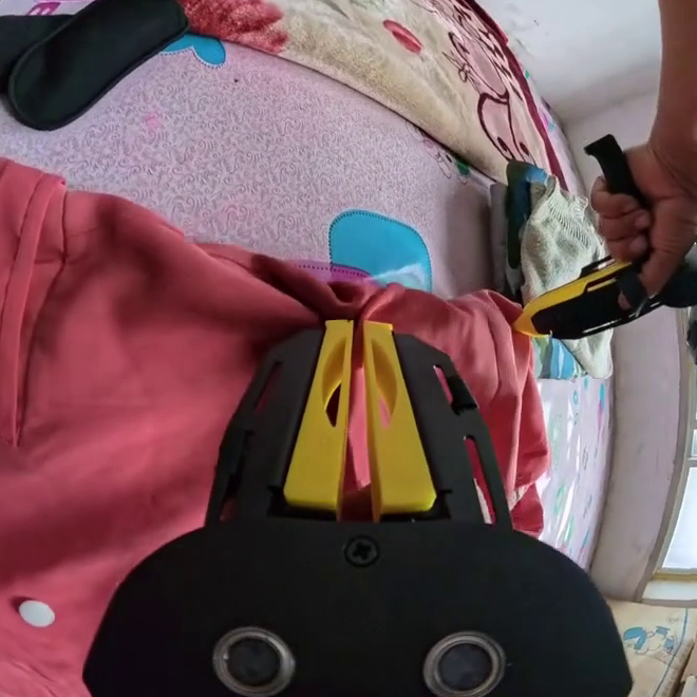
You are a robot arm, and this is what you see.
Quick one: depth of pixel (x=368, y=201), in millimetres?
around 320 mm
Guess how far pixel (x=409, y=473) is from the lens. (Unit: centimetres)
around 7 cm
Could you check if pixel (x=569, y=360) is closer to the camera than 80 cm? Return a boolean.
true
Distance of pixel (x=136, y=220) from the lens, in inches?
around 6 in
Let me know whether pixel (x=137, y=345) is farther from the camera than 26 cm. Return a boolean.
false
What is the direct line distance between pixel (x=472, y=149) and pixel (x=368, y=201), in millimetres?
around 306 mm
